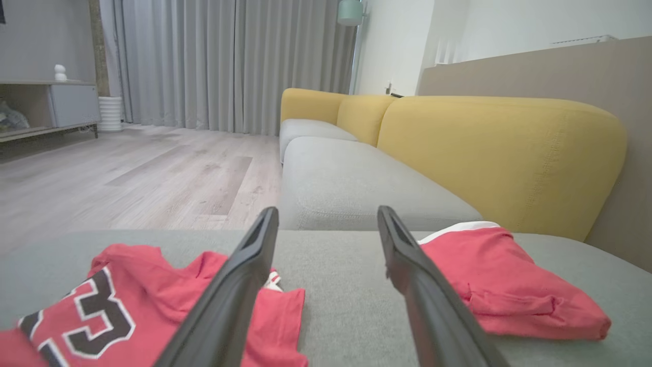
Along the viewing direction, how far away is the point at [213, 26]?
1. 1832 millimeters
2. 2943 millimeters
2
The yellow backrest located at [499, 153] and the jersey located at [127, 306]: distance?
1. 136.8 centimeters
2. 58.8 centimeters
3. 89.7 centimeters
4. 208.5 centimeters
3
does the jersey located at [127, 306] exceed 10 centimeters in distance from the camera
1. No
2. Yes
2
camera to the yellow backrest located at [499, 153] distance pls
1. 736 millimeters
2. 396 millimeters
1
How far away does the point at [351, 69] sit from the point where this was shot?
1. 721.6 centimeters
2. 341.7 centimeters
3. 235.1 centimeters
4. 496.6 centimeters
2
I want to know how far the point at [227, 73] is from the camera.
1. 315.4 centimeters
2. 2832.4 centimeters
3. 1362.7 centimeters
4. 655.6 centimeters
1
